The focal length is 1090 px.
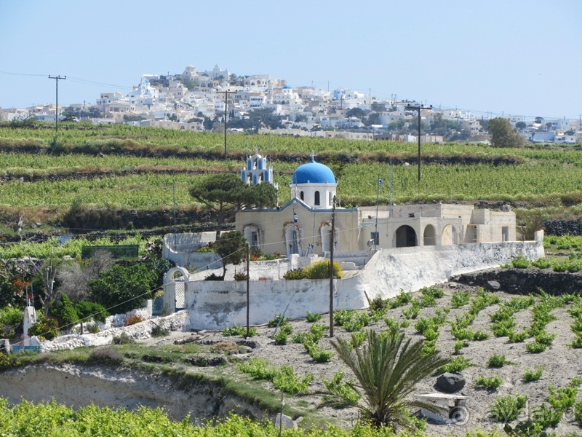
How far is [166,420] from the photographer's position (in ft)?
105

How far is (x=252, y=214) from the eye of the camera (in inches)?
2311

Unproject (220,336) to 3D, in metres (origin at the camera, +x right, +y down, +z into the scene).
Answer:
(-2.97, 4.97, 46.09)

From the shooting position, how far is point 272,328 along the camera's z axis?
46938 mm

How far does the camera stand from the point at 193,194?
198 ft

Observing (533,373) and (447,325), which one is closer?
(533,373)

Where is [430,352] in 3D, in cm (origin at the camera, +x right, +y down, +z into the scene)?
(496, 476, 3884)

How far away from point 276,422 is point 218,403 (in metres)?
4.96

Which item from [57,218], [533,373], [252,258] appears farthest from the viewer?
[57,218]

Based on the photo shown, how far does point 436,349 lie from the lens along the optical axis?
40.9 m

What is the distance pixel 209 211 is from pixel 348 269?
71.3 feet

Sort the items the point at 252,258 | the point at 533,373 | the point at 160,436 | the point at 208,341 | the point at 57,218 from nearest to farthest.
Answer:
the point at 160,436 < the point at 533,373 < the point at 208,341 < the point at 252,258 < the point at 57,218

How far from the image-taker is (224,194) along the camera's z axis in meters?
59.4

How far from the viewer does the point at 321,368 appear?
39.8m

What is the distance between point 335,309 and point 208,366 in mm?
9479

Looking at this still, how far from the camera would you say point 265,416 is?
35000 millimetres

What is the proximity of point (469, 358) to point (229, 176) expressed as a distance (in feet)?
79.9

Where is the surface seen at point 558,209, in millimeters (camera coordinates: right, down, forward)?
(18038, -614, 73562)

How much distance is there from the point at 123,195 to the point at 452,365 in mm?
42602

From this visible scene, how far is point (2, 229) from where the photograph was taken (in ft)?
228

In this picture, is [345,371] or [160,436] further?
[345,371]

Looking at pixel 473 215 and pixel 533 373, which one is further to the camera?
pixel 473 215

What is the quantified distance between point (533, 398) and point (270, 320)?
52.0 ft
